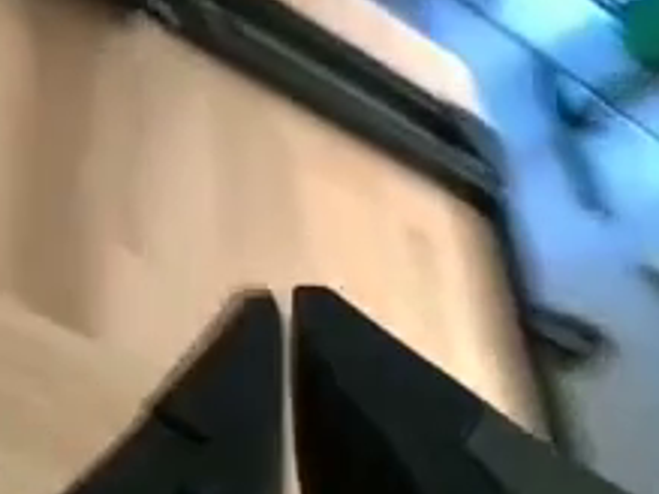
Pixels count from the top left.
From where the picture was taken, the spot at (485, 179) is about 74.8 cm away.
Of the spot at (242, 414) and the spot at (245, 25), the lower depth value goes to the spot at (242, 414).
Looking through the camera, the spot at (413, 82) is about 73.6 cm away.
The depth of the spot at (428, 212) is 69.3 cm.
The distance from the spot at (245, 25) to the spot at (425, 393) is 56.8 cm.
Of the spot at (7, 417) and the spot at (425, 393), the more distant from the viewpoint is the spot at (7, 417).
